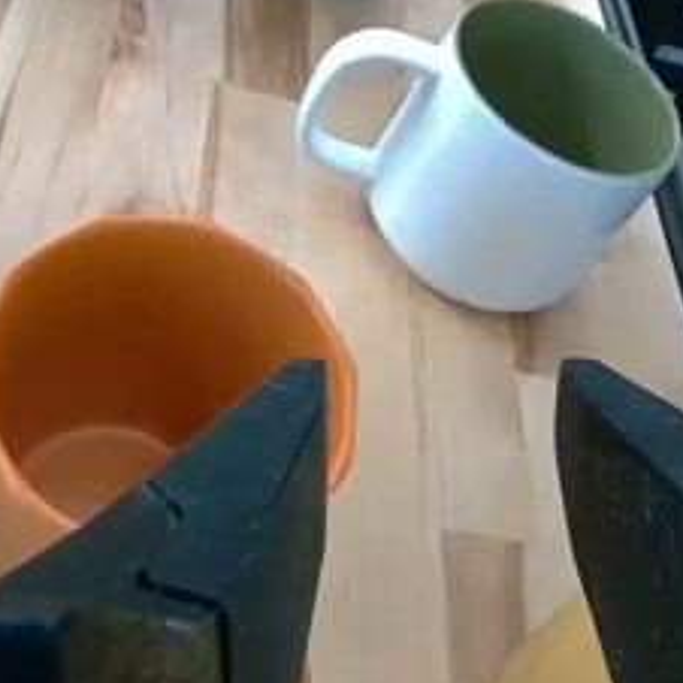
Q1. Sweeping upward from the bottom border of the picture, would the orange mug at [149, 315] be reached before the white mug at [524, 152]?
A1. Yes.

Q2. If the arm picks up the orange mug at [149, 315] and sets it down on the white mug at [524, 152], is its sideways motion in the image leftward?
A2. No.

Q3. If a scanner bar swept this photo starting at its right side, which would it pass over later, the orange mug at [149, 315] or the white mug at [524, 152]?
A3. The orange mug.

Q4. Turn the image a quarter turn anticlockwise: which of the white mug at [524, 152] or the orange mug at [149, 315] is then nearer the right-hand edge?
A4. The orange mug.

